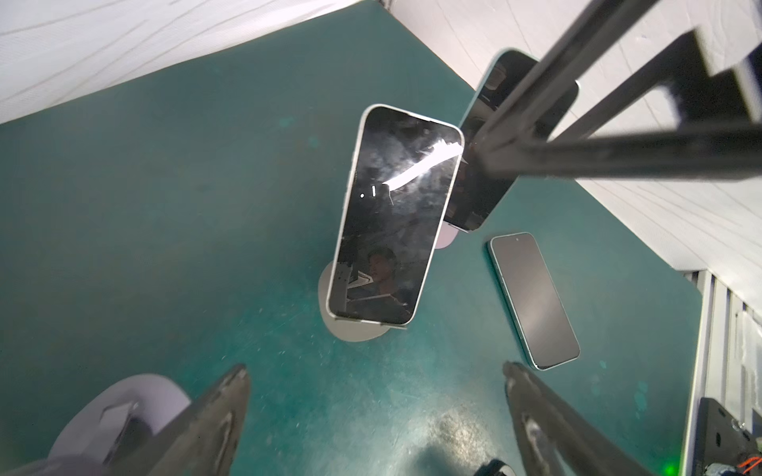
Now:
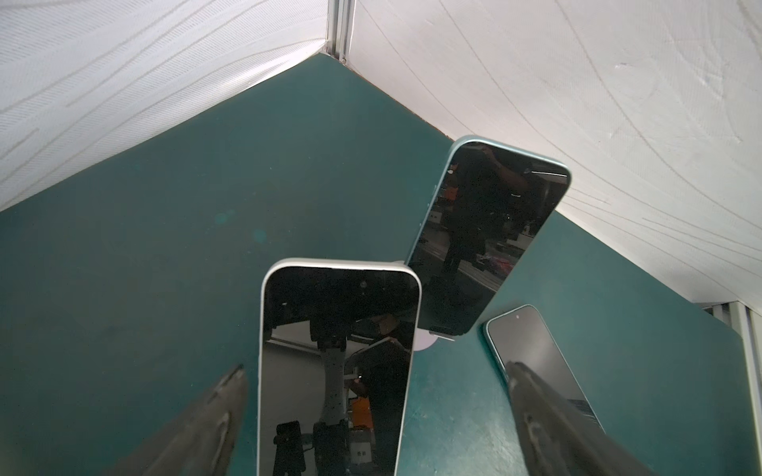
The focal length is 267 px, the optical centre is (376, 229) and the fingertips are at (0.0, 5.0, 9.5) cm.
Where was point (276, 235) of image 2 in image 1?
[327, 143]
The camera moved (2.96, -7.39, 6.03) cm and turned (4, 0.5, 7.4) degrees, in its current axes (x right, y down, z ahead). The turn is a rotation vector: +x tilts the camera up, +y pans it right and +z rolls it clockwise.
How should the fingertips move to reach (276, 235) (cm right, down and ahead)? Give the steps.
Same point in image 1: (327, 143)
Lens distortion: small, but non-square pixels can throw off triangulation
Estimated depth ~ 28.2 cm
Right of the camera = (x - centre x) * depth / focal length = (276 - 376) * 28.2 / 267 = -10.6 cm
Down from the camera = (y - centre y) * depth / focal length = (235 - 229) * 28.2 / 267 = 0.6 cm
From the fingertips = (right, down, depth) - fingertips = (-10.6, 0.6, 28.2) - (0.0, 5.0, 9.5) = (-10.6, -4.4, 18.7) cm
Between the fingers? no
